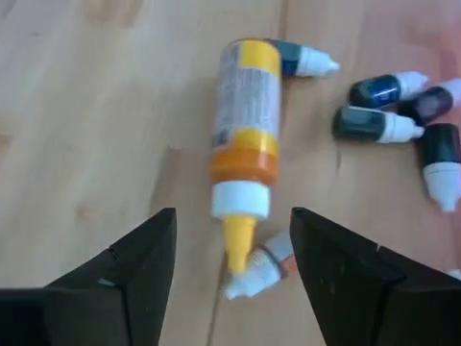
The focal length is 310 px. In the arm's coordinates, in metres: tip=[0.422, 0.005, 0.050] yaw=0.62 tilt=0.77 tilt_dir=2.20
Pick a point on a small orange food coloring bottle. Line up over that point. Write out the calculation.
Small orange food coloring bottle: at (262, 269)
Where the gripper would land: (234, 245)
Gap right in the picture ≈ 0.013 m
Gap up in the picture ≈ -0.009 m
Picture right, in the arm's axes = (cos(yaw), sin(yaw)) = (cos(0.62), sin(0.62)) = (0.814, 0.581)
Picture up, in the arm's axes = (-sin(yaw), cos(yaw)) = (-0.581, 0.814)
Move = gap right * picture right + gap up * picture up = 0.013 * (0.814, 0.581) + (-0.009) * (-0.581, 0.814) = (0.016, 0.000) m
New position = tip + move = (0.422, 0.005) + (0.016, 0.000) = (0.438, 0.005) m
Length of the move = sqrt(0.016^2 + 0.000^2) = 0.016 m
Already lined up (within 0.02 m)? 0.016 < 0.02, so yes
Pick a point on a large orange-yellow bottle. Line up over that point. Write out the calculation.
Large orange-yellow bottle: at (247, 125)
Where the gripper would land: (234, 245)
Gap right in the picture ≈ 0.007 m
Gap up in the picture ≈ 0.055 m
Picture right, in the arm's axes = (cos(yaw), sin(yaw)) = (cos(0.62), sin(0.62)) = (0.814, 0.581)
Picture up, in the arm's axes = (-sin(yaw), cos(yaw)) = (-0.581, 0.814)
Move = gap right * picture right + gap up * picture up = 0.007 * (0.814, 0.581) + 0.055 * (-0.581, 0.814) = (-0.026, 0.049) m
New position = tip + move = (0.422, 0.005) + (-0.026, 0.049) = (0.396, 0.054) m
Length of the move = sqrt((-0.026)^2 + 0.049^2) = 0.055 m
Already lined up (within 0.02 m)? 0.055 >= 0.02, so no
